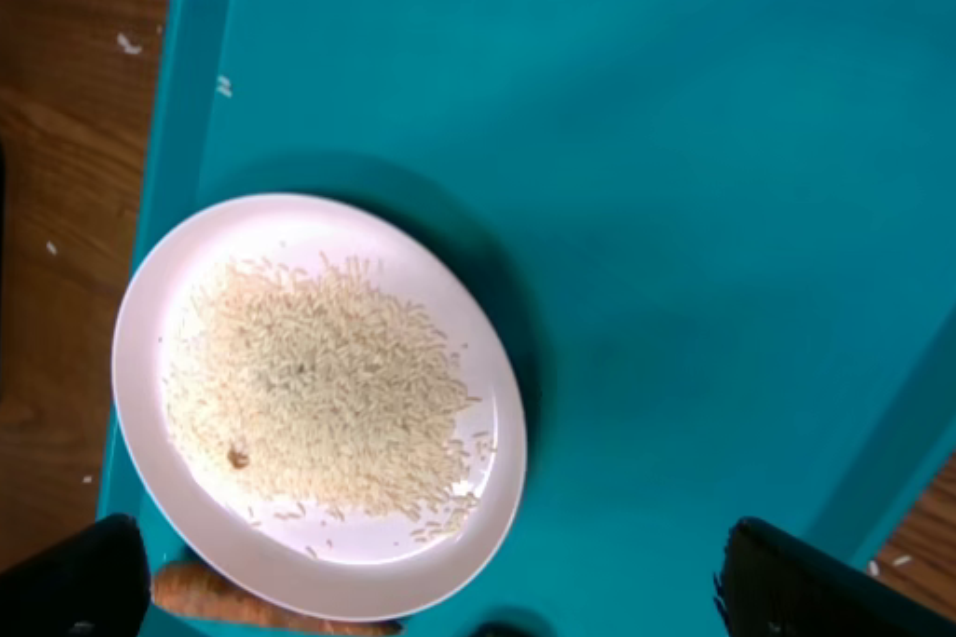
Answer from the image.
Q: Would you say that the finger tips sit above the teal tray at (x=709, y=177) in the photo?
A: no
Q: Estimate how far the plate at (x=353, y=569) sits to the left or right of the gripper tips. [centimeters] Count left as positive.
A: 3.8
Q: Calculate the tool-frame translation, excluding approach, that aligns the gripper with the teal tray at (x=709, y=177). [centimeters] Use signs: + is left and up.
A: -9.2, 3.3
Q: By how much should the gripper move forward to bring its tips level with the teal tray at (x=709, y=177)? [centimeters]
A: 13.3
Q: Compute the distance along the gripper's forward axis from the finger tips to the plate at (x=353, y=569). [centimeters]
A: 13.8
